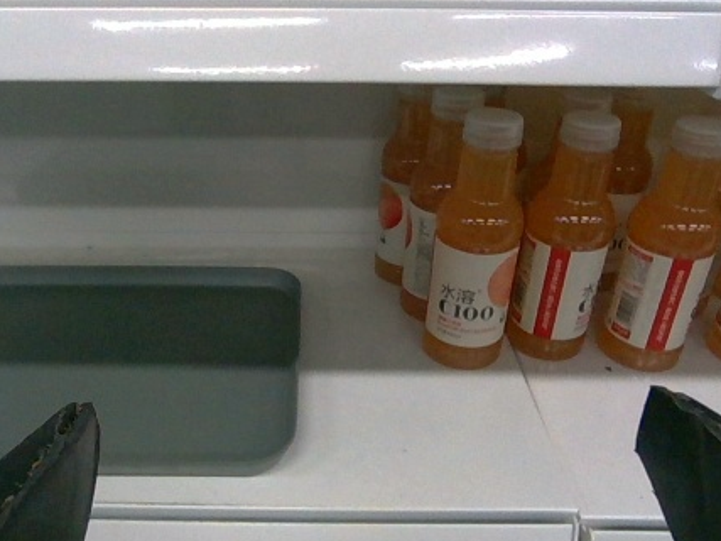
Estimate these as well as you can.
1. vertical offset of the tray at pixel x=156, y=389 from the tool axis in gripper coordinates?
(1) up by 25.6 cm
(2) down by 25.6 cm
2
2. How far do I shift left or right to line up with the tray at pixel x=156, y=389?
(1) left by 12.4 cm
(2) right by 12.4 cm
1
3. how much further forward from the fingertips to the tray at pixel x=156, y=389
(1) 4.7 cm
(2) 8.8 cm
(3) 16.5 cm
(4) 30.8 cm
4
